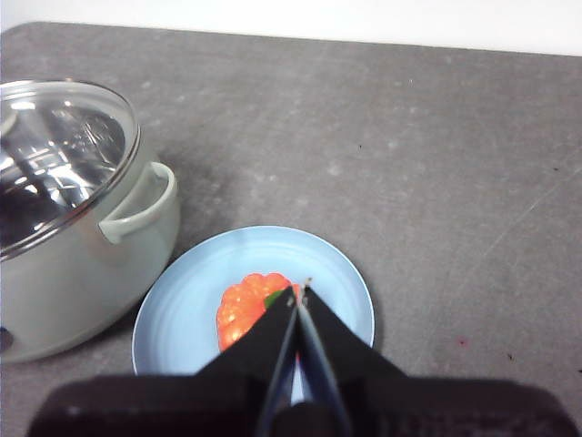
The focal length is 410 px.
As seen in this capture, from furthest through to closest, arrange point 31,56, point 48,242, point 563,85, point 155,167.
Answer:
point 31,56
point 563,85
point 155,167
point 48,242

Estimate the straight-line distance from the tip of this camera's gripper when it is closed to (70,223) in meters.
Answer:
0.216

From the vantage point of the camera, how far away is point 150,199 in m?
0.337

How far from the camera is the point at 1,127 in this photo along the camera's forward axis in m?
0.393

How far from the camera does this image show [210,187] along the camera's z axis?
49.4cm

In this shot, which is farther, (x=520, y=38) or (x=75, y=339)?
(x=520, y=38)

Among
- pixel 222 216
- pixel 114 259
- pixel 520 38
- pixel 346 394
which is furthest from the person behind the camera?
pixel 520 38

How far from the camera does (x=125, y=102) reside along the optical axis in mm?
372

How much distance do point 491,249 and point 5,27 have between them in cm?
105.7

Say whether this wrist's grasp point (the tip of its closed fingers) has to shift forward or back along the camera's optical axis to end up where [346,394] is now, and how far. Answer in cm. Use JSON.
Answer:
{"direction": "back", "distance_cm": 6.5}

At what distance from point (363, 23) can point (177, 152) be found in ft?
1.292

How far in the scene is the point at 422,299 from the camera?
374 mm

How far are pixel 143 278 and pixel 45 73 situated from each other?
564mm

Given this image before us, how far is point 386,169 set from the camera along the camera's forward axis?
49.2 centimetres

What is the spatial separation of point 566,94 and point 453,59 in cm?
17.0

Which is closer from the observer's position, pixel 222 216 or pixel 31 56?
pixel 222 216

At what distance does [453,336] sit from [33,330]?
329 mm

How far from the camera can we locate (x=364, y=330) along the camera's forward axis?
0.339m

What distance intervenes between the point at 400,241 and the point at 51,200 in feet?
1.236

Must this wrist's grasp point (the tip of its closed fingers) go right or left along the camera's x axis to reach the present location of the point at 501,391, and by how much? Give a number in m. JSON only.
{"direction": "right", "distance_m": 0.028}

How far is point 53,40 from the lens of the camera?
813 mm

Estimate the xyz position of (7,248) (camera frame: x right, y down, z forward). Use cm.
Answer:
(-18.5, 2.0, 26.2)

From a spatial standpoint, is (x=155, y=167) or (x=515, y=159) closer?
(x=155, y=167)

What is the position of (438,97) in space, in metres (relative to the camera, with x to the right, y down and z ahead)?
(0.199, -0.170, 0.584)

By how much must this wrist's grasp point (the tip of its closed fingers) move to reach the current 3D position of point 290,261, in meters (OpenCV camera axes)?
(-0.008, 0.018, 0.271)

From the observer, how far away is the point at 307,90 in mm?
623

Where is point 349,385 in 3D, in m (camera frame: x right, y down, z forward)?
(0.008, 0.027, 0.067)
